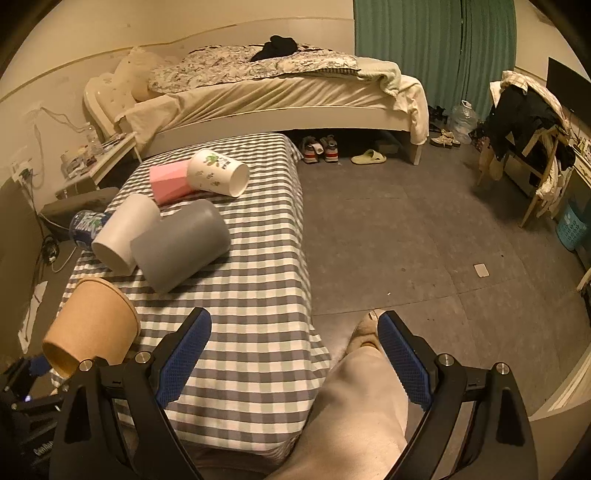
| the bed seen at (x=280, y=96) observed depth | 103.7cm |
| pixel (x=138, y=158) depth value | 109.0cm |
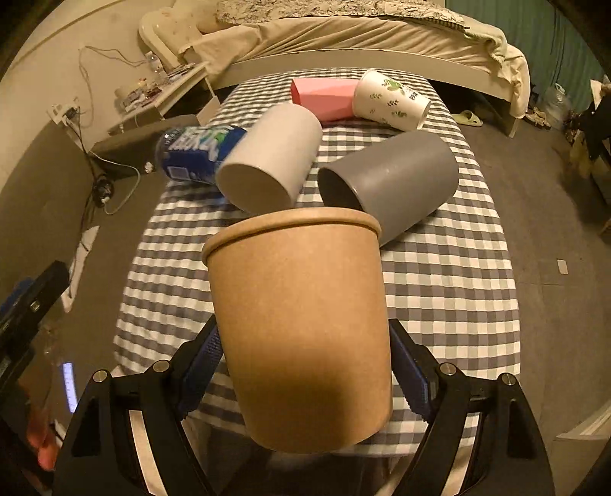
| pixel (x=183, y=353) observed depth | 7.4cm |
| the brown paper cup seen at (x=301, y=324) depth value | 6.8cm |
